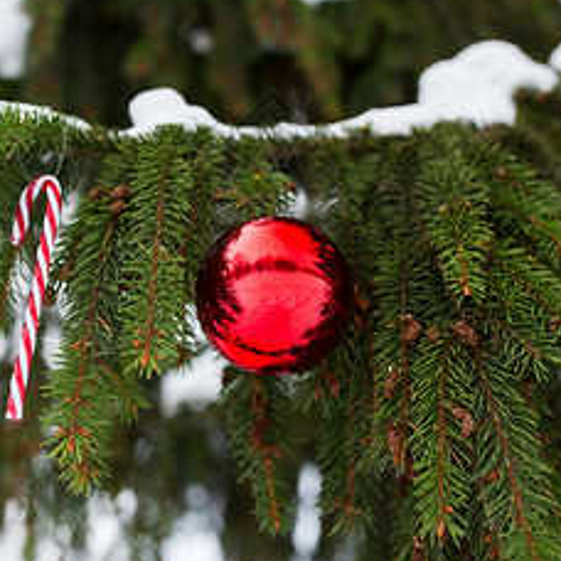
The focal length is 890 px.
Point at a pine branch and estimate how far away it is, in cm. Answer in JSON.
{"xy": [92, 340], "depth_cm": 47.9}
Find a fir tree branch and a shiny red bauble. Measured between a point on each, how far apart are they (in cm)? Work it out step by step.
Fir tree branch: pixel (158, 252), depth ≈ 47.4 cm
Shiny red bauble: pixel (274, 296), depth ≈ 45.8 cm
Offset across the image ≈ 6.4 cm
Depth offset = 47.4 - 45.8 = 1.6 cm
Total distance = √(offset across the image² + depth offset²) = √(6.4² + 1.6²) = 6.6 cm
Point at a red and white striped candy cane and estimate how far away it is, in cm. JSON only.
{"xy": [35, 284], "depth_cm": 48.0}
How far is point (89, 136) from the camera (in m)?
0.553
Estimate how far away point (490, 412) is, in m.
0.456
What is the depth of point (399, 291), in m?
0.495
